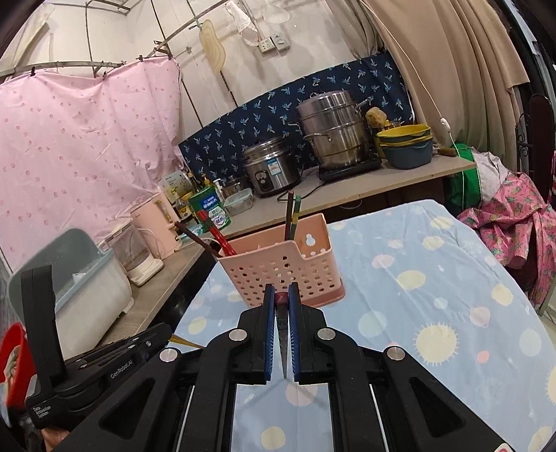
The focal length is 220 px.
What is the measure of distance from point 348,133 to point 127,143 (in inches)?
43.83

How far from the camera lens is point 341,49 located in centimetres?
100.8

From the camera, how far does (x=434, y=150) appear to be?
77.4 cm

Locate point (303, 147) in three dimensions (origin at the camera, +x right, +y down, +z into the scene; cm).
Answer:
(14.6, -45.7, 124.8)

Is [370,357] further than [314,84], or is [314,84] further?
[314,84]

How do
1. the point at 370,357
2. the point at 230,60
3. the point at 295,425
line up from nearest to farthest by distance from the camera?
the point at 370,357 → the point at 295,425 → the point at 230,60

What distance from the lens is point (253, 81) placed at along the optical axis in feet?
3.907

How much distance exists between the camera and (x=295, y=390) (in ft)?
0.801

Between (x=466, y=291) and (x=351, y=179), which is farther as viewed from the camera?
(x=351, y=179)

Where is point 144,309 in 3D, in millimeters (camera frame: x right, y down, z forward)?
(-371, 225, 511)

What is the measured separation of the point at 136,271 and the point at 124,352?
0.724 meters

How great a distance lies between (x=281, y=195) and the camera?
1023mm

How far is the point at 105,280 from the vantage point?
18.75 inches

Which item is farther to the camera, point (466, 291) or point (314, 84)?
point (314, 84)

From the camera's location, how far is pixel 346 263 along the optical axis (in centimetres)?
45.2

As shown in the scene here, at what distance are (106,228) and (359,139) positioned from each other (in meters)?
1.132

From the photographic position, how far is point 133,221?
768 mm

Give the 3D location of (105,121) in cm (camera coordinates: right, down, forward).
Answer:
(-89.1, -55.4, 81.0)

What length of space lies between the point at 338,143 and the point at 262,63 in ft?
2.652

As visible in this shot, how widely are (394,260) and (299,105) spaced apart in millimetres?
757

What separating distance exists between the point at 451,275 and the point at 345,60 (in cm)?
132.2

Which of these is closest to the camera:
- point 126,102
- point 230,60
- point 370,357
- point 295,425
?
point 370,357

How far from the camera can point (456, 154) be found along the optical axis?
0.672m
